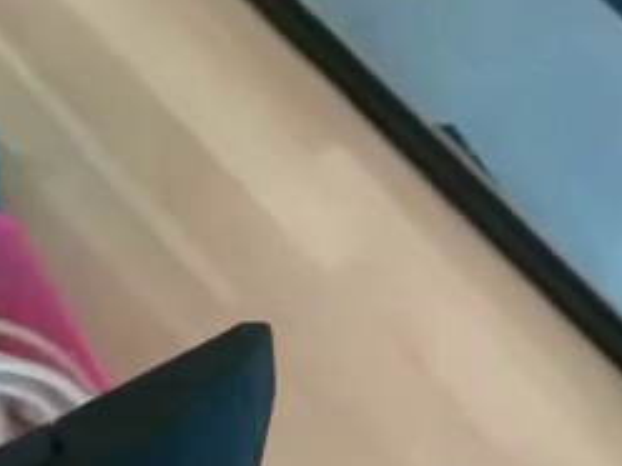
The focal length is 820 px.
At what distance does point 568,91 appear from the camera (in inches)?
67.13

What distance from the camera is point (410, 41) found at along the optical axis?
1696 millimetres

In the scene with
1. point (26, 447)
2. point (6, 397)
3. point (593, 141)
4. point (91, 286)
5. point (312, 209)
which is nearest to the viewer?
point (26, 447)

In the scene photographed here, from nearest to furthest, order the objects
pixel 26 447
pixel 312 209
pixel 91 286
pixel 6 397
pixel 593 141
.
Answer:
pixel 26 447 < pixel 6 397 < pixel 91 286 < pixel 312 209 < pixel 593 141

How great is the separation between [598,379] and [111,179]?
1.071 feet

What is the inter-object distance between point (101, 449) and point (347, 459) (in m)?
0.406

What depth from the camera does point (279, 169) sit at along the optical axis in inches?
21.14

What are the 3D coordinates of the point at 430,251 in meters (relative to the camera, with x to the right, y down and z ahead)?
(0.079, 0.012, 0.527)

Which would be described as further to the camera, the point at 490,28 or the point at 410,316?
the point at 490,28

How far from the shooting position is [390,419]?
0.476 meters

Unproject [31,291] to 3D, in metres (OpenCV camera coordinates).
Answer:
(-0.134, 0.029, 0.433)

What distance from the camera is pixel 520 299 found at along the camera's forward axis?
0.520m

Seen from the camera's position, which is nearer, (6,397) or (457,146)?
(6,397)

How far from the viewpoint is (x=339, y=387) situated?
480mm

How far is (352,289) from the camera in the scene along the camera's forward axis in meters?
0.508

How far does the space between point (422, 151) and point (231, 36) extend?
15.3 cm

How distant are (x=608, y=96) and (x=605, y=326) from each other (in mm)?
1345

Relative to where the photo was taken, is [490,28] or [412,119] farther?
[490,28]

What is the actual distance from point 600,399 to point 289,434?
0.646 ft

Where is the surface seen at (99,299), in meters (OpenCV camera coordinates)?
(-0.114, 0.037, 0.484)

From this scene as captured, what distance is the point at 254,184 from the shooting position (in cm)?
53.0

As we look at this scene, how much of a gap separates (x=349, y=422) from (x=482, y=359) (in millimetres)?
93

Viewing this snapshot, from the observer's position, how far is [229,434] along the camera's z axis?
9.4cm
